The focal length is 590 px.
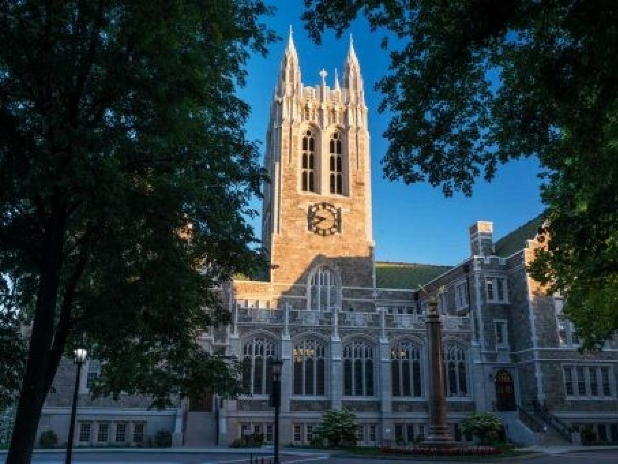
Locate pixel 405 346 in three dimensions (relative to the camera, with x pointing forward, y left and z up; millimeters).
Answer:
(41063, -6738, -7937)

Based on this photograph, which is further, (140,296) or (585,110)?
(140,296)

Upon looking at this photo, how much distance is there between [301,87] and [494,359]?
95.5 feet

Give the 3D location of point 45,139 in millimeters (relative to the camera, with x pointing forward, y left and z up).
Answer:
(12417, 5498, 1925)

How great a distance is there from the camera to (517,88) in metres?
11.8

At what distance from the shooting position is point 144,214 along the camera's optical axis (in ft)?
42.8

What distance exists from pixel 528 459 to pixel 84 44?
22.6 m

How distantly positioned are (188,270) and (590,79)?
9144 mm

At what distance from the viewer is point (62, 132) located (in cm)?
1130

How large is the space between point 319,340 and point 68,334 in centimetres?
2478

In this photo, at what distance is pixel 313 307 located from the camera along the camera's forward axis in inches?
1826

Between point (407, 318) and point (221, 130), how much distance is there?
29035 mm

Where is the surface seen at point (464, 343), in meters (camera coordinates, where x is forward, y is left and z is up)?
(41.66, -11.00, -7.86)

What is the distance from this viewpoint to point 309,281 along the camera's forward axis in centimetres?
4679

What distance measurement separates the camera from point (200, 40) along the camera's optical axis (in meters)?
14.0

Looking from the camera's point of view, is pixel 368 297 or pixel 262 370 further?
pixel 368 297

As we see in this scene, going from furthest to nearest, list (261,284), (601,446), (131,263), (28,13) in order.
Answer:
(261,284), (601,446), (131,263), (28,13)

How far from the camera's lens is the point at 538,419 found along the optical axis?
37821mm

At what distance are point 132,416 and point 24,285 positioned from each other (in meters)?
20.9

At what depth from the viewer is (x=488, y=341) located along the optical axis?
4198cm

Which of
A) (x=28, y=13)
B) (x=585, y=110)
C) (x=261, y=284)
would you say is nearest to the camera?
(x=585, y=110)

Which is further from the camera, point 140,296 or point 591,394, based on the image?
point 591,394

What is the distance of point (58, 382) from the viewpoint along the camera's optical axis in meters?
35.0
